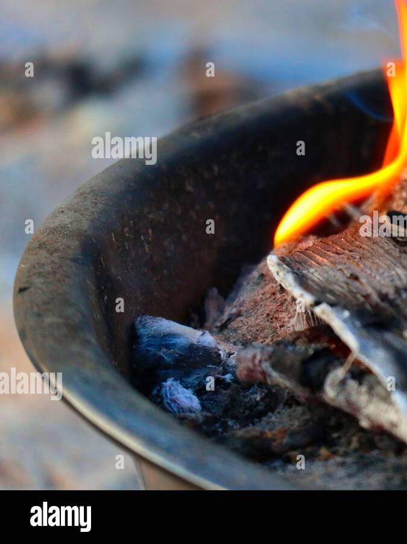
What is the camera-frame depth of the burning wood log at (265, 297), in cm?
64.2
